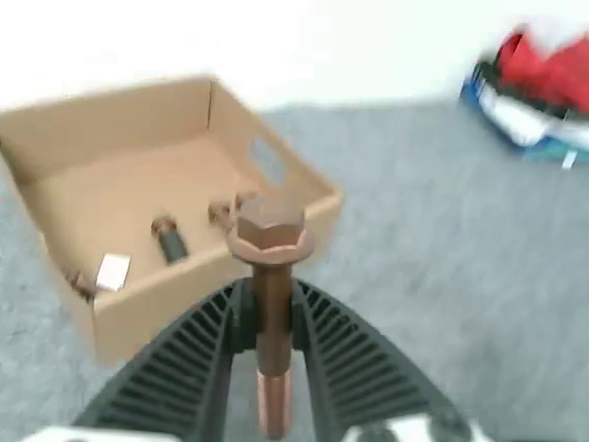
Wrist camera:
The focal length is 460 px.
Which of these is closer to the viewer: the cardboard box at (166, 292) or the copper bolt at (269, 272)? The copper bolt
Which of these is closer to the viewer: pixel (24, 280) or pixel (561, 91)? Pixel (24, 280)
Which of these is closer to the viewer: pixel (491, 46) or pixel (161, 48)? Pixel (161, 48)
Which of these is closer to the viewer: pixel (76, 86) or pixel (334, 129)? Pixel (76, 86)
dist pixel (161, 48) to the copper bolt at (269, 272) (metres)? 0.384 metres
